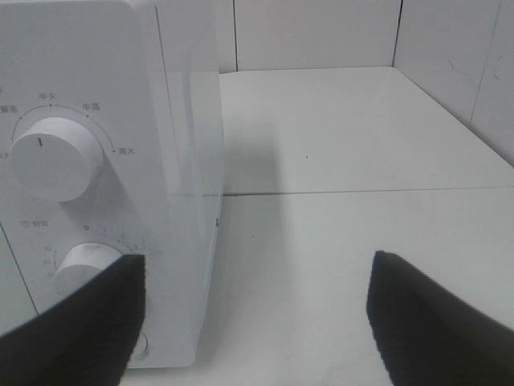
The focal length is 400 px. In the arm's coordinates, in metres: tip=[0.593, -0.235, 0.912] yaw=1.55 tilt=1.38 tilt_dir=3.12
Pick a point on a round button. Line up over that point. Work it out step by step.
Round button: at (58, 157)
Going straight down, the gripper lands: below the image
Offset right in the image ≈ -0.088 m
Offset up in the image ≈ 0.075 m
Image right, in the arm's axes = (cos(yaw), sin(yaw)) = (cos(1.55), sin(1.55)) = (0.021, 1.000)
Image up, in the arm's axes = (-sin(yaw), cos(yaw)) = (-1.000, 0.021)
Move = offset right · image right + offset up · image up = -0.088 · (0.021, 1.000) + 0.075 · (-1.000, 0.021) = (-0.077, -0.086) m
New position = tip + move = (0.593, -0.235) + (-0.077, -0.086) = (0.516, -0.321) m
Length of the move = √((-0.077)² + (-0.086)²) = 0.115 m
Lined up already (within 0.02 m)? 0.115 ≥ 0.02, so no
